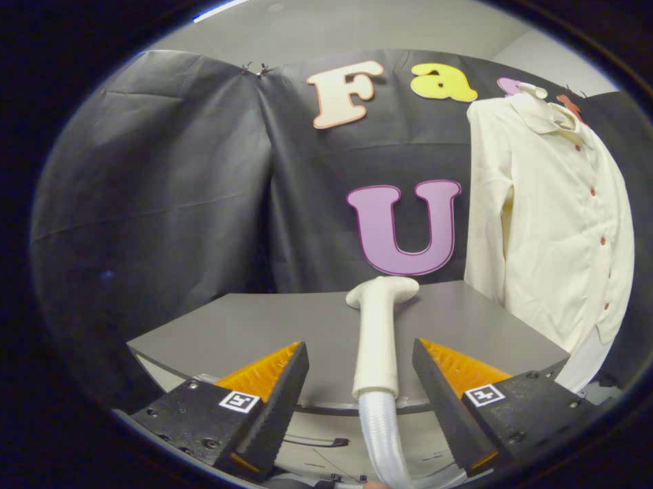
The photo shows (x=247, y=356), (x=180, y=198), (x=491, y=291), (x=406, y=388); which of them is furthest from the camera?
(x=180, y=198)

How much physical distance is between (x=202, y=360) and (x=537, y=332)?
356mm

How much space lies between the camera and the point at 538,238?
0.20 metres

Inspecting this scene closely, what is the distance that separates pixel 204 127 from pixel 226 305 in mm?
525

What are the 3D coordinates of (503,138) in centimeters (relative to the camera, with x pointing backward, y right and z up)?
(-21.6, 25.0, 18.9)

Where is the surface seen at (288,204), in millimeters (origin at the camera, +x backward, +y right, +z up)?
(-630, -110, 131)

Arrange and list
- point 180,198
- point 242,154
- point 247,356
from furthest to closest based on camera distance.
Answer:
point 242,154
point 180,198
point 247,356

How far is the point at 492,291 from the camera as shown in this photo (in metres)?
0.25

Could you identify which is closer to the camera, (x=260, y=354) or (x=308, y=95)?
(x=260, y=354)

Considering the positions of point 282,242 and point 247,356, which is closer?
point 247,356

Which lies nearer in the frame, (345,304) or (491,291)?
(491,291)

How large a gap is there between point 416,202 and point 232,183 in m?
0.49

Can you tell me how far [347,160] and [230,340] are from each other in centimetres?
57.7

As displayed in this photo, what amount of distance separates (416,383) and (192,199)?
555 millimetres

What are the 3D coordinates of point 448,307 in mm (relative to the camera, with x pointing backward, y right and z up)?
(-255, 160, -97)

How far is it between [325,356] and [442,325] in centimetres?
13.4

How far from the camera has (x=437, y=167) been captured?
1.760ft

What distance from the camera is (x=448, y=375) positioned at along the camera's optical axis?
79mm

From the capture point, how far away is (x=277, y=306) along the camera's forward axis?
1.218ft

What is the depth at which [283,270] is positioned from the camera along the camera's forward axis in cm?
62.1

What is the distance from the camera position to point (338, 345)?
212 millimetres

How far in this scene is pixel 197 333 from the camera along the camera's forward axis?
261 mm

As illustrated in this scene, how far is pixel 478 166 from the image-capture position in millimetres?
256
